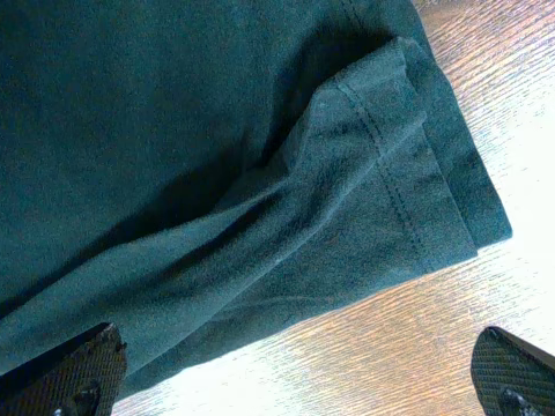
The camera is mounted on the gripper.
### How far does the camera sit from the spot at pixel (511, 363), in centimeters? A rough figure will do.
About 8 centimeters.

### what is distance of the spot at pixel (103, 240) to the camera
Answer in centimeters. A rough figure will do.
It's 20 centimeters away.

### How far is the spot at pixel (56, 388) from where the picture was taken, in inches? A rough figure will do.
Its depth is about 3 inches.

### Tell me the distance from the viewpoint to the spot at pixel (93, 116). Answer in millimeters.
It's roughly 178 millimeters from the lens.

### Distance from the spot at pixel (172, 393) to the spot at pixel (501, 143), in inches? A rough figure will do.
It comes to 10 inches.

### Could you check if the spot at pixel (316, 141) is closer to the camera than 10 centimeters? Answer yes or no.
No

